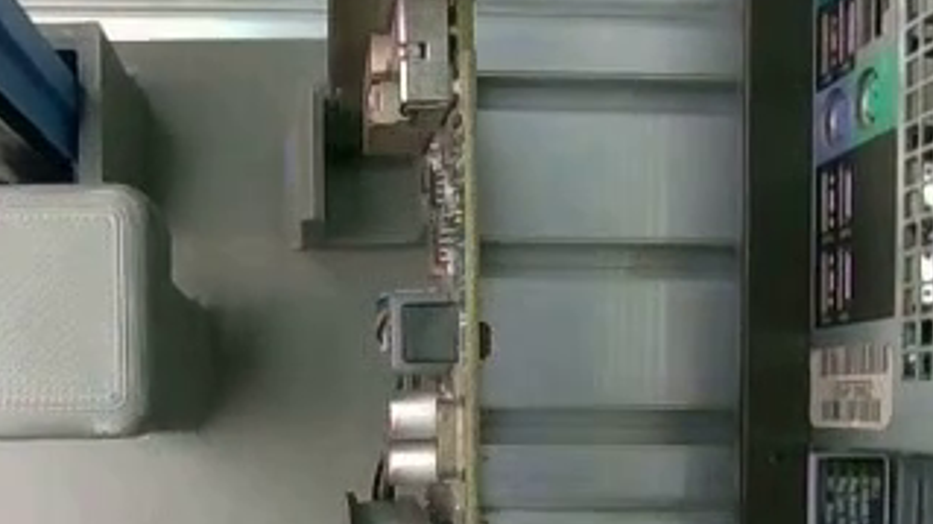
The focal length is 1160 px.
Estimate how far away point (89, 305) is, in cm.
12.9
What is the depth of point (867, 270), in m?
0.234
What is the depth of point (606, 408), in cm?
27.7
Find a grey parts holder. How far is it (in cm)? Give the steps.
Location: (51, 326)
Endpoints: (53, 190), (59, 438)
Size in the image = sqrt((59 - 53)^2 + (438 - 190)^2) = 248 px
True size ≈ 2.8 cm
Depth = focal length * true size / size in the image = 1160 * 2.8 / 248 = 13.1 cm
